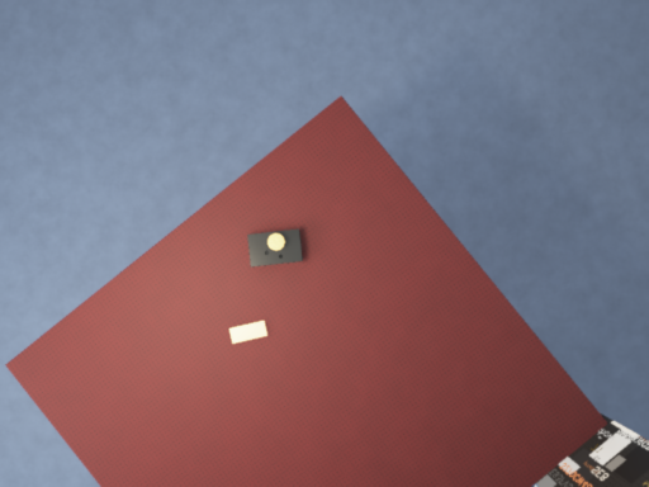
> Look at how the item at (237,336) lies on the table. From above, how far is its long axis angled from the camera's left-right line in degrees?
13
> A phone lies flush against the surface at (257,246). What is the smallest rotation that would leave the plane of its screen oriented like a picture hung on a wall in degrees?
89
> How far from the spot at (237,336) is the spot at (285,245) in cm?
20
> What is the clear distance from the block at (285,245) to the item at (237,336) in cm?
11
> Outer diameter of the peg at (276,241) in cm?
3
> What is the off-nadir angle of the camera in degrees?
1
